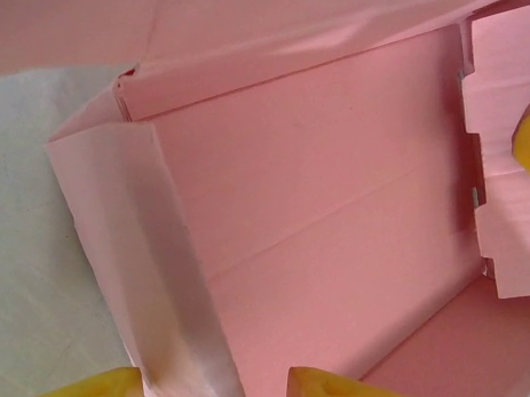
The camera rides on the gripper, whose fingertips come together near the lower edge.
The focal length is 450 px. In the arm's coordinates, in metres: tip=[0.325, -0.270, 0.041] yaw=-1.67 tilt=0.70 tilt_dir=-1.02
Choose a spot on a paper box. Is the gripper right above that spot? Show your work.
Paper box: at (267, 185)
Going straight down, the gripper lands at: (214, 392)
Error right in the image ~ 0.029 m
Error up in the image ~ 0.043 m
Image right, in the arm's axes = (cos(yaw), sin(yaw)) = (cos(-1.67), sin(-1.67)) = (-0.099, -0.995)
Image up, in the arm's axes = (-sin(yaw), cos(yaw)) = (0.995, -0.099)
Move = error right * image right + error up * image up = 0.029 * (-0.099, -0.995) + 0.043 * (0.995, -0.099) = (0.040, -0.033) m
New position = tip + move = (0.325, -0.270) + (0.040, -0.033) = (0.365, -0.303) m
Length of the move = sqrt(0.040**2 + (-0.033)**2) = 0.052 m
Lined up (within 0.02 m)? 0.052 >= 0.02, so no
